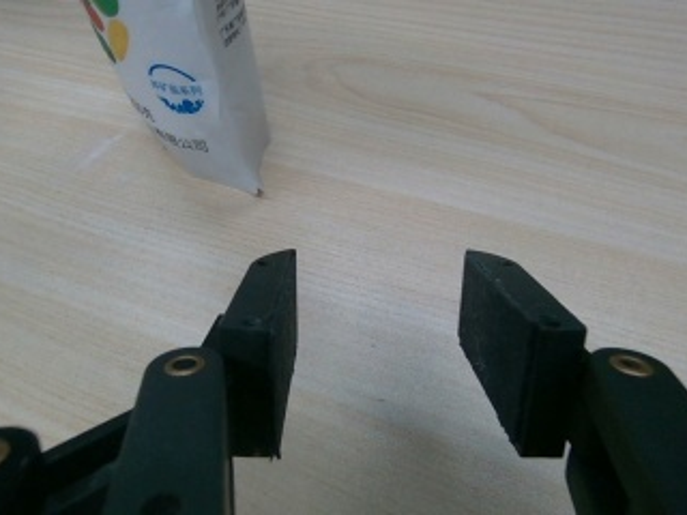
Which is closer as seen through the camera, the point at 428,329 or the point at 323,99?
the point at 428,329

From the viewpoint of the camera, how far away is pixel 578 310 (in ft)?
0.479

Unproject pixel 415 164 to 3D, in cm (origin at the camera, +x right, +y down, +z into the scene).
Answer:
(2.8, -3.7, 18.4)

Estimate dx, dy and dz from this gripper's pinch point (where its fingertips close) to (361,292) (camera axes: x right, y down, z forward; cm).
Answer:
(-0.2, 0.5, 3.9)

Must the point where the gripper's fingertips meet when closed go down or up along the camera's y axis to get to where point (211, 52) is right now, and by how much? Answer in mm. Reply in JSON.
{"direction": "up", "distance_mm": 65}

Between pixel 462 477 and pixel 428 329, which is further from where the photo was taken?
pixel 428 329

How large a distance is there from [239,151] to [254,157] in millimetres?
13

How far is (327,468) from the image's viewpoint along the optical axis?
121 millimetres

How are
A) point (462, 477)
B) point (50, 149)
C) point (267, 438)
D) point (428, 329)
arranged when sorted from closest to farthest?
point (267, 438) < point (462, 477) < point (428, 329) < point (50, 149)

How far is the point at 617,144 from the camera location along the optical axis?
0.616 feet

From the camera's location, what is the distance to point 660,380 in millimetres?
64

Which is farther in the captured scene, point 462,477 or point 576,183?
point 576,183

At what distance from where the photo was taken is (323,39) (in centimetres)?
23.7

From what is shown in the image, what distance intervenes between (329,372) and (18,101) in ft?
0.650

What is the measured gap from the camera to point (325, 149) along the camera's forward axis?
190 mm

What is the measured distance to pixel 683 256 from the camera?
156 millimetres

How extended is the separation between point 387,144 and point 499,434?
11.7cm

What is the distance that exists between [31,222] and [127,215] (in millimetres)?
36

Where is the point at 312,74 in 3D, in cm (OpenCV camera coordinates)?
(-1.5, -8.7, 22.0)

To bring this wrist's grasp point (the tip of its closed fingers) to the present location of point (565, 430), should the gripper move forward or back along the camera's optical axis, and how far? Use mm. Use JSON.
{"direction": "back", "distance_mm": 38}

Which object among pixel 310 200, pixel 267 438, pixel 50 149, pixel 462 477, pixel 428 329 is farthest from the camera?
pixel 50 149

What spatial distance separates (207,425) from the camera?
0.056 meters

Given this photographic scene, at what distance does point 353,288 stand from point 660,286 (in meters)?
0.099

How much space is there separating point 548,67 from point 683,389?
0.195 meters

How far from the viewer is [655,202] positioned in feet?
0.557

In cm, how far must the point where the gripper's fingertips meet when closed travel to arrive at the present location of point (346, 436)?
4.5

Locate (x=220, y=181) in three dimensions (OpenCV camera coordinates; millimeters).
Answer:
(-47, -29, 178)
